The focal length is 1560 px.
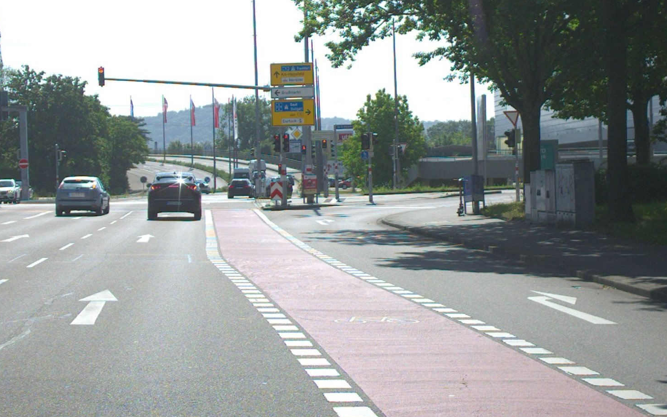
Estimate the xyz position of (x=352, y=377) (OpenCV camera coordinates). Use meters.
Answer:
(0.15, 1.28, 11.93)

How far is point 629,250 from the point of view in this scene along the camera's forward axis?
28.6m

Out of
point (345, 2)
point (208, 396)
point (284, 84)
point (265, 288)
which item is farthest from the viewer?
point (284, 84)

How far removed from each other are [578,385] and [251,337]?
13.7 ft

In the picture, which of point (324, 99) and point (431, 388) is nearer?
point (431, 388)

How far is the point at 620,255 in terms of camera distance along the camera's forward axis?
89.4ft

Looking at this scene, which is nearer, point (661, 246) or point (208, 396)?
point (208, 396)

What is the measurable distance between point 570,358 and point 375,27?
121ft

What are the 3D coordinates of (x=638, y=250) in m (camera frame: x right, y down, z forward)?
(5.58, 0.76, 28.69)

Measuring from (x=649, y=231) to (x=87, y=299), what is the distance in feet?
57.4

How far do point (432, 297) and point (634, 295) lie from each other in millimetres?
2742

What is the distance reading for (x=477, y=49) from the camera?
40.0 meters

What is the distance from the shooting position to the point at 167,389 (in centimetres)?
1115

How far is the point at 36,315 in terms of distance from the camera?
16.9 meters

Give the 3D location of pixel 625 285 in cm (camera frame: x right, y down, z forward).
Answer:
(409, 108, 2193)

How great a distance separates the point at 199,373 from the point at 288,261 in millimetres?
15193

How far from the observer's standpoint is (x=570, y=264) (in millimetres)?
25616

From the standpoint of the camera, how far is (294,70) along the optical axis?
69.9 meters

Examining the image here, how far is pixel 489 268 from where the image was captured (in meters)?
25.8

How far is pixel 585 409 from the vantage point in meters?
10.3

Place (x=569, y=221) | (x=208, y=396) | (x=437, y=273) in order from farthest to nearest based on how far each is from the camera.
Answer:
(x=569, y=221)
(x=437, y=273)
(x=208, y=396)

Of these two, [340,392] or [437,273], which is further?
[437,273]

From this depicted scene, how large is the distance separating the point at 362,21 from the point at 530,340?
35.0m
